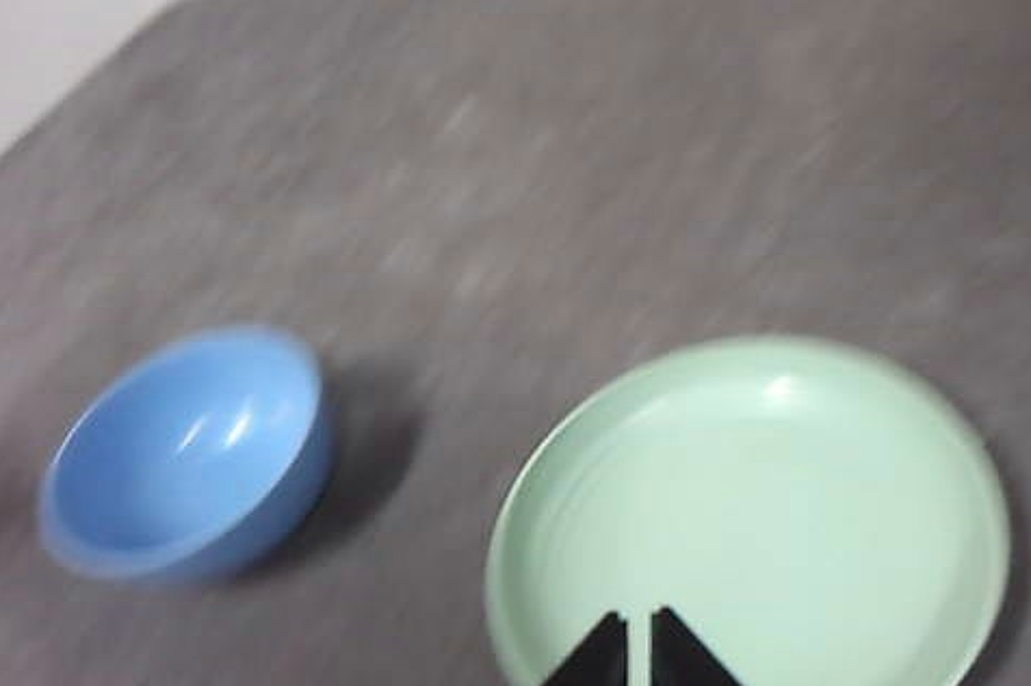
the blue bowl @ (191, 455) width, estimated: 14 cm.
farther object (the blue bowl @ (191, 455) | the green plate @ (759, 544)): The blue bowl.
